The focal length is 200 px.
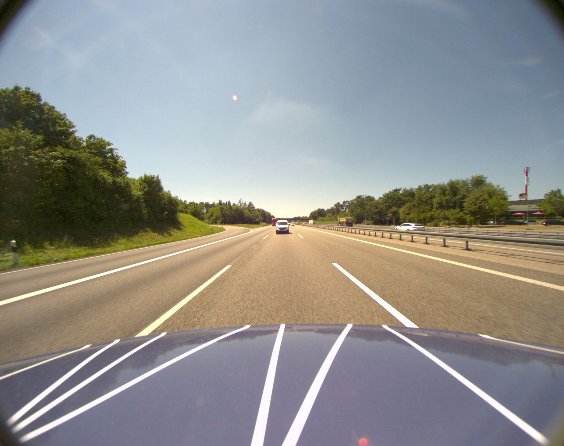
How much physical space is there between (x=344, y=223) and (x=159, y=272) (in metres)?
65.1

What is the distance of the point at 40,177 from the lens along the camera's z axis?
13.1m

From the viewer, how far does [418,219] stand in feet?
209

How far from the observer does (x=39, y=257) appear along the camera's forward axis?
9895 millimetres

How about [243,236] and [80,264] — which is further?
[243,236]

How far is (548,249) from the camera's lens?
6.22 m

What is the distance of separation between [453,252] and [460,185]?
94.7 m

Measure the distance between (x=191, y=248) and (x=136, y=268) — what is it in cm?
574

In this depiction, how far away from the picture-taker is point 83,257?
10.2 m

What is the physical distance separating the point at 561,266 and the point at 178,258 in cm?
1502

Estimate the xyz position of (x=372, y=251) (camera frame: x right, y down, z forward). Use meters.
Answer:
(4.83, 1.40, 10.67)

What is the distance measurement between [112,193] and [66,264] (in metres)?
13.8

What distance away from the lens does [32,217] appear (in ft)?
40.9

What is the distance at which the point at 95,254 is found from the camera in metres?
11.0

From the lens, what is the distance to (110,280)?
6.10 meters

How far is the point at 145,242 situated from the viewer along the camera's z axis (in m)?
18.2

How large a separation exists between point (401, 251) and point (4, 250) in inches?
772

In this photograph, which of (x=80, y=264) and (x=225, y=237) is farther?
(x=225, y=237)

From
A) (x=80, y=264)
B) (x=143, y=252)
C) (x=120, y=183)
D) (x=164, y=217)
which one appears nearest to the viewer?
(x=80, y=264)

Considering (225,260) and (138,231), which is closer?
(225,260)

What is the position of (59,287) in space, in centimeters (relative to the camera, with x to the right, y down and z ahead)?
(-614, 171, 545)

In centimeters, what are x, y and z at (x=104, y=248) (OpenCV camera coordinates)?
(-1257, 165, 1396)

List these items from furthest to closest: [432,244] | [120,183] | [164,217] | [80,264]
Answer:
[164,217] > [120,183] > [432,244] > [80,264]
